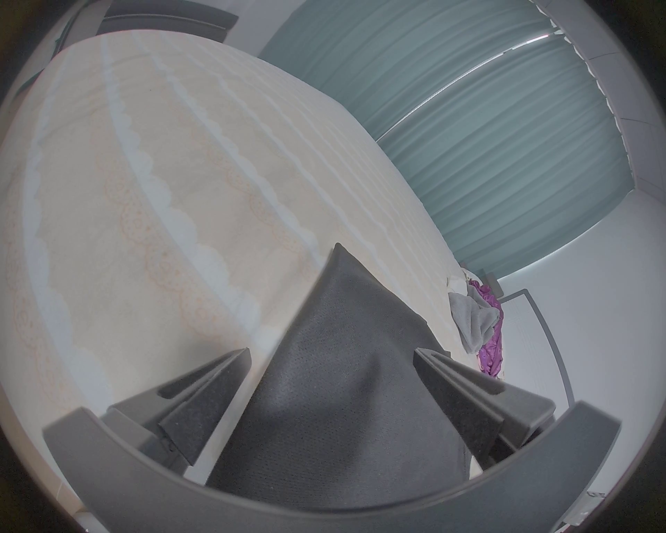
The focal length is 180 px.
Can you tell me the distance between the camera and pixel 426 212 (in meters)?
1.02

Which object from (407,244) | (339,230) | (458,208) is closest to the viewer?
(339,230)

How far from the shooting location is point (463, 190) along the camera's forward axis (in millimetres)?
1191

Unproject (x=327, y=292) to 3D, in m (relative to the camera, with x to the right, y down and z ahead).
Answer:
(-0.003, 0.017, 0.118)

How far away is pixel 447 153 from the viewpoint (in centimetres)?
110.6

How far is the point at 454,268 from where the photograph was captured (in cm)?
80.2

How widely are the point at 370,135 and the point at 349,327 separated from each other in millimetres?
1623

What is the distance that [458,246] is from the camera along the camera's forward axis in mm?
1451

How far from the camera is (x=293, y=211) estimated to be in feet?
0.49

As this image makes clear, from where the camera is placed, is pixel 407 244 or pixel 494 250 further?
pixel 494 250

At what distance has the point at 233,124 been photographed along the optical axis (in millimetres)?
140

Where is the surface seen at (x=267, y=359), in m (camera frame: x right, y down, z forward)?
(-0.033, 0.047, 0.082)

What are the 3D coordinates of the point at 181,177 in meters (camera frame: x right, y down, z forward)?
(-0.096, -0.057, 0.086)

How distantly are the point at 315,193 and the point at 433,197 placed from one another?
1513mm

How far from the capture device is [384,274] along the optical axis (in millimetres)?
212

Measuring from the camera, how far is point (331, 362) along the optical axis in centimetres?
9.5

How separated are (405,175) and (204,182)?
5.145 feet

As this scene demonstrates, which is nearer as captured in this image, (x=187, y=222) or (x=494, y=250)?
(x=187, y=222)

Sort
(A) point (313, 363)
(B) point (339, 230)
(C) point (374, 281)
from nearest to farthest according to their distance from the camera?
(A) point (313, 363)
(C) point (374, 281)
(B) point (339, 230)

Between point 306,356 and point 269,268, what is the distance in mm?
56

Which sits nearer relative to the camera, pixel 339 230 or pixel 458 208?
pixel 339 230

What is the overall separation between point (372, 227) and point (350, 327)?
0.17m

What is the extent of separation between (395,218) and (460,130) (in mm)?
1373
